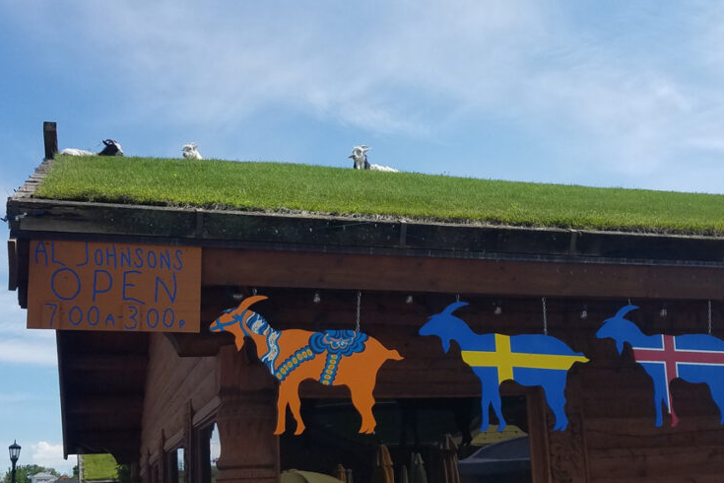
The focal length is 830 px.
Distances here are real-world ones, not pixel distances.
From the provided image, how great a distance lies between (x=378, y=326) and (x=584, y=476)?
2090 mm

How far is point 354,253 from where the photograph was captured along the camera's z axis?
580 centimetres

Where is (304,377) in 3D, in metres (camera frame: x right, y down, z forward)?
(-0.39, 0.92, 5.64)

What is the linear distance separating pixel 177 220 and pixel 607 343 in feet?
12.6

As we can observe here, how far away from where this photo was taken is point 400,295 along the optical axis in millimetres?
6545

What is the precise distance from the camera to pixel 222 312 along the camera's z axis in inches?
237

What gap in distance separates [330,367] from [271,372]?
1.33ft

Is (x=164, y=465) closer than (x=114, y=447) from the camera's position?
Yes

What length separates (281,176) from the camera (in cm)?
907

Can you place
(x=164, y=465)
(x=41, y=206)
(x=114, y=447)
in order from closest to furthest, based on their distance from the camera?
(x=41, y=206) < (x=164, y=465) < (x=114, y=447)

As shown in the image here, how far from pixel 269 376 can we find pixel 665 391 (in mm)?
2982

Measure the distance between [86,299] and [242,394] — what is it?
141cm

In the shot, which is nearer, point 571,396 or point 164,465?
point 571,396

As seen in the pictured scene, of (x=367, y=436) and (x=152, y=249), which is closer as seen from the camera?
(x=152, y=249)

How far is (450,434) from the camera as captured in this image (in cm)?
1050

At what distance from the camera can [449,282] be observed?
607 cm

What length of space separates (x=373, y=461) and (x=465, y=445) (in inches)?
96.0

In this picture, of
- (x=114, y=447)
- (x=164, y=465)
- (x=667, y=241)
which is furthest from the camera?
(x=114, y=447)

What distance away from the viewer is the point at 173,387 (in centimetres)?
942

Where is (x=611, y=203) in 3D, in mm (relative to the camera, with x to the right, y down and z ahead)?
(2770, -421, 9257)

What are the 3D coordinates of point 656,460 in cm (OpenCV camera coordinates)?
(247, 184, 700)

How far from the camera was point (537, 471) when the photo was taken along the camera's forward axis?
6787 mm

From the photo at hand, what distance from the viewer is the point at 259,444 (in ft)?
19.6
